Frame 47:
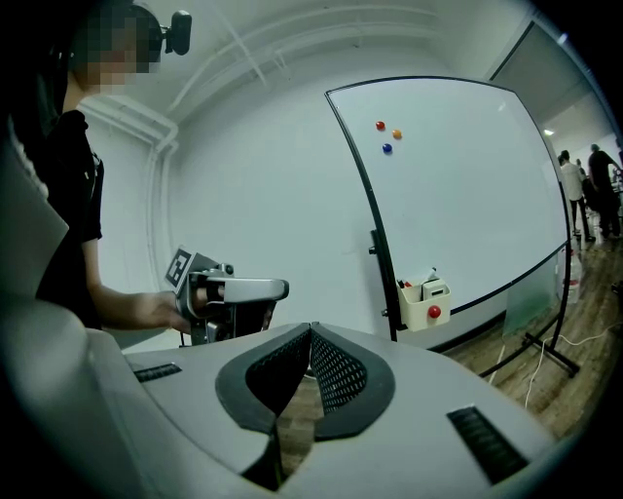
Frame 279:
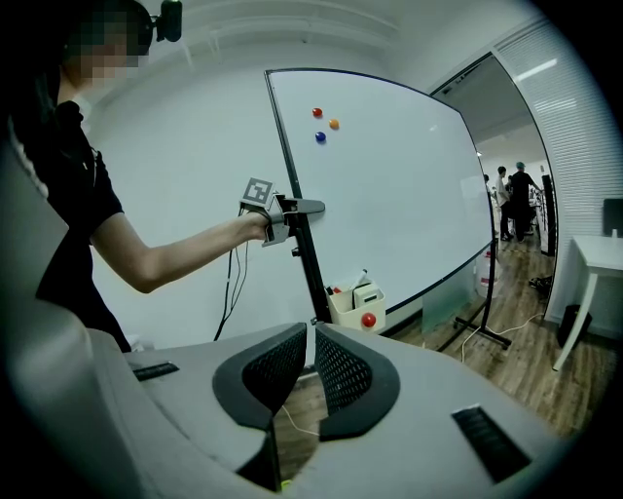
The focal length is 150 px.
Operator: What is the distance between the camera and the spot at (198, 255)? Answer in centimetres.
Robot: The camera is 27.9 cm from the spot at (198, 255).
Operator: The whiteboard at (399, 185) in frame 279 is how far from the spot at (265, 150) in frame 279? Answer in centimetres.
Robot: About 87.2 cm apart.
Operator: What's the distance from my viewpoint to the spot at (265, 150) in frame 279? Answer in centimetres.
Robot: Around 86.1 cm.
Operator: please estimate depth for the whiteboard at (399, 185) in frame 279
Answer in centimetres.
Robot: I'd estimate 40.5 cm.
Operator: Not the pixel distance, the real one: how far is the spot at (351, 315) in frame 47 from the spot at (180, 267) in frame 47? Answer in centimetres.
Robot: 108.3 cm or so.
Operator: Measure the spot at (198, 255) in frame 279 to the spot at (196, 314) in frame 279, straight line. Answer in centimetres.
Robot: Estimated: 86.3 cm.
